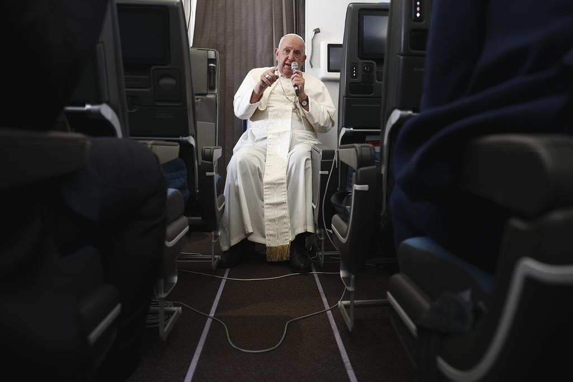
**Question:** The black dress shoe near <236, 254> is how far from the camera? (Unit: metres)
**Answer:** 2.267 metres

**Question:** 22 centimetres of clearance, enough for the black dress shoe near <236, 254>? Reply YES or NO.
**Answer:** YES

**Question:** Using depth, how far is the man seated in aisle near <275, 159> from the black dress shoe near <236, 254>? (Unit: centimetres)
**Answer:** 56.8 centimetres

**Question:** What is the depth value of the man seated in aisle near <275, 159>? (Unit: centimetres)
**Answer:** 242.0 centimetres

